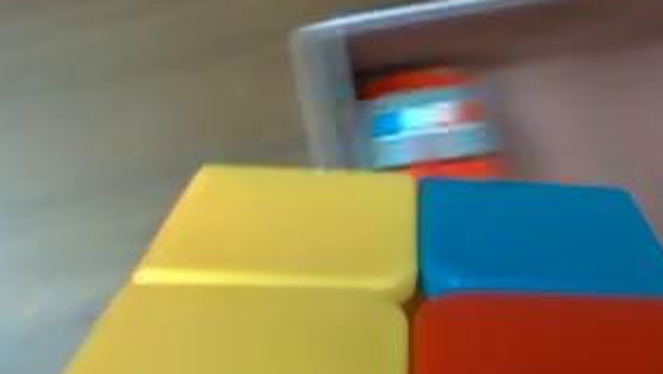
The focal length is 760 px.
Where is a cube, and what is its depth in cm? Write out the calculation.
Pixel: (517, 237)
Opposite edges: (421, 239), (654, 237)
Size in the image = sqrt((654 - 421)^2 + (239 - 237)^2) = 233 px
Actual size: about 2.5 cm
Depth = focal length * actual size / size in the image = 760 * 2.5 / 233 = 8.2 cm
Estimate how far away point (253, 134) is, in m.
0.344
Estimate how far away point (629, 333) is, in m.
0.066
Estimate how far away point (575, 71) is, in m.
0.358
